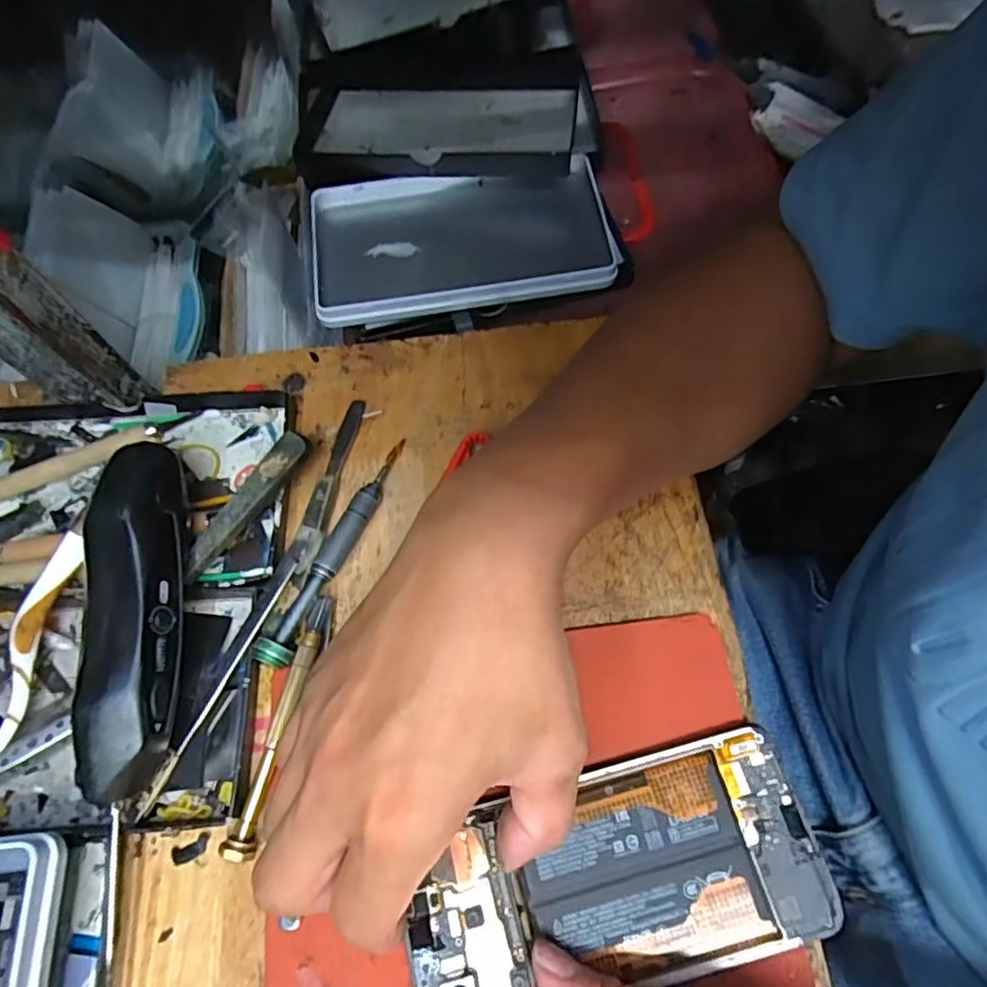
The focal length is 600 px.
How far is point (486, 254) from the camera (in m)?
0.366
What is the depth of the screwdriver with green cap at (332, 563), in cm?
28.9
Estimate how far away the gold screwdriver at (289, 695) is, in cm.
25.7
